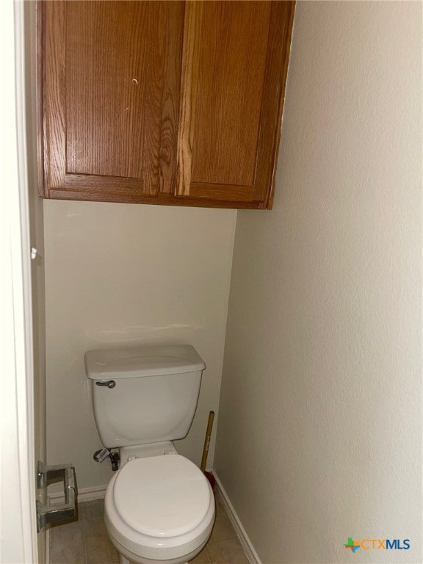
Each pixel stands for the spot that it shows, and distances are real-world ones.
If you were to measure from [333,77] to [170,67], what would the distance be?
1.58 feet

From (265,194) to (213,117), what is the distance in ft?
1.06

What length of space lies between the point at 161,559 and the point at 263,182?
125 cm

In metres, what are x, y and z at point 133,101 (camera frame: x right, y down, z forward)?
(-0.23, -0.54, 1.20)

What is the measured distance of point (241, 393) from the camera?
171 centimetres

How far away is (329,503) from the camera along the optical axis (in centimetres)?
111

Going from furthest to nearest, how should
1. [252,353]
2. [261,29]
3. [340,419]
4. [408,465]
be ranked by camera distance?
[252,353] > [261,29] > [340,419] > [408,465]

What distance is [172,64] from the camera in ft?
3.97

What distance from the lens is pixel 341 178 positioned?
42.3 inches

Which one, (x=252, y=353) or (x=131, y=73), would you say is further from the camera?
(x=252, y=353)

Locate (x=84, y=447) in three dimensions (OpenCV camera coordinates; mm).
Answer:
(-561, 730, 1767)

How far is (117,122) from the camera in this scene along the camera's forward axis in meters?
1.20

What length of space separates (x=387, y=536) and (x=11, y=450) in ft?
2.69

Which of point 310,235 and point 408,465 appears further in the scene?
point 310,235

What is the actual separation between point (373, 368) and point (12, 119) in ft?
2.85

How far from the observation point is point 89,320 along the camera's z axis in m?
1.65

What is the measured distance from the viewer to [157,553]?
1186mm

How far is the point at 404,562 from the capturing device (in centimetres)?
83

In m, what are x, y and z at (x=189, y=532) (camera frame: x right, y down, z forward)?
(-0.07, 0.76, 1.22)

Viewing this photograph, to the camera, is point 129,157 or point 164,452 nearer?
point 129,157

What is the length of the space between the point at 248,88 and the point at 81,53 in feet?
1.70

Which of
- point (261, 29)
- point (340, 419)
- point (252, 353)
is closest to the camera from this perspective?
point (340, 419)

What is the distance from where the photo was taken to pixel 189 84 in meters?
1.22
